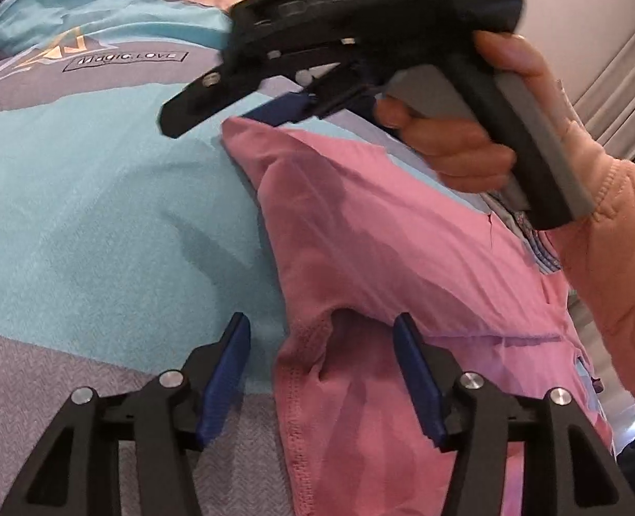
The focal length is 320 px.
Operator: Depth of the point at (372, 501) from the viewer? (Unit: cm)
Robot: 9.7
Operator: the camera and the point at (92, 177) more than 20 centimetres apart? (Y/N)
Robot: N
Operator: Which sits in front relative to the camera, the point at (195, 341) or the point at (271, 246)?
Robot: point at (195, 341)
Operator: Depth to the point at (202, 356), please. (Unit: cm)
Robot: 9.2
